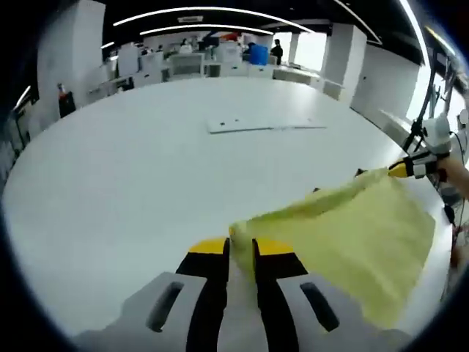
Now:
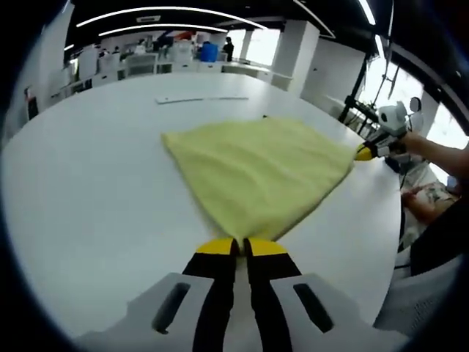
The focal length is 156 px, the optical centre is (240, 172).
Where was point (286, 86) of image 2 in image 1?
[338, 94]
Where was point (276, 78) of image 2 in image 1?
[328, 86]
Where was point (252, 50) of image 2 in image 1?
[300, 54]
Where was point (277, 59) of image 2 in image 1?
[326, 65]
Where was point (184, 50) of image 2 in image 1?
[231, 52]
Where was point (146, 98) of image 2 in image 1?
[190, 118]
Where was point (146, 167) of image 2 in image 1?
hidden
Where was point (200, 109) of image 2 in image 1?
[274, 152]
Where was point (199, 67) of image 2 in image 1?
[249, 70]
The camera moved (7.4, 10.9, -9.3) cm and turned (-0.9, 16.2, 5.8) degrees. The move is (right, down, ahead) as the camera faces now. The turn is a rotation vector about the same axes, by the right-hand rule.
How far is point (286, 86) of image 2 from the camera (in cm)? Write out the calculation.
Same point in image 1: (338, 94)
Lens distortion: too large to triangulate
Depth ≈ 355.4 cm
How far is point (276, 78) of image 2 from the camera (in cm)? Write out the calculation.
Same point in image 1: (328, 86)
Lens distortion: too large to triangulate
Depth ≈ 360.0 cm
